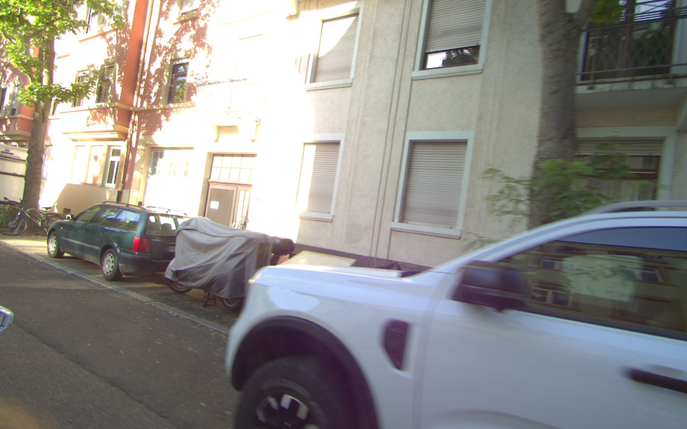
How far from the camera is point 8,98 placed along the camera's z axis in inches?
785

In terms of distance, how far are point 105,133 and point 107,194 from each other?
239 centimetres

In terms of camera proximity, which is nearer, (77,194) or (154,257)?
(154,257)

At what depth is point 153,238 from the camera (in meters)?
6.72

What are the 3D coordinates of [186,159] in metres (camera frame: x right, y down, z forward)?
(-6.78, -2.65, 15.14)

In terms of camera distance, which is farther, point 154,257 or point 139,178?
point 139,178

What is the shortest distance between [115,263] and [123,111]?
9.67 meters

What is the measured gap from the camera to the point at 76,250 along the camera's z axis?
25.2 feet

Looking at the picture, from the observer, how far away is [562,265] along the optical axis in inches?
60.3

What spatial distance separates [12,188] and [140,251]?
9974 millimetres

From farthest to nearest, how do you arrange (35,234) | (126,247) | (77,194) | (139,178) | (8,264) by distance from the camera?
(77,194) → (139,178) → (35,234) → (8,264) → (126,247)

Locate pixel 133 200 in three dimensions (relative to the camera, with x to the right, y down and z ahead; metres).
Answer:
(-8.14, -0.89, 13.60)

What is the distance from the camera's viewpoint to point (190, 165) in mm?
12563

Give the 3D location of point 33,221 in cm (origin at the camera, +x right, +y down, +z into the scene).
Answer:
(-1004, -7, 1136)

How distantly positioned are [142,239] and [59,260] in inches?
132

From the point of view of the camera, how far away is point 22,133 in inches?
744

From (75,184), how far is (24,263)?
11.0 meters

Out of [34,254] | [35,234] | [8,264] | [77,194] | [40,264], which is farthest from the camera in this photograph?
[77,194]

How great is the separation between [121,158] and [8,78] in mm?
13300

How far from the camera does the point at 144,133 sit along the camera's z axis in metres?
13.6

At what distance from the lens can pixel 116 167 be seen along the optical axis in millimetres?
14759

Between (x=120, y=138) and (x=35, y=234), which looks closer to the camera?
(x=35, y=234)

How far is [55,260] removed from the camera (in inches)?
324
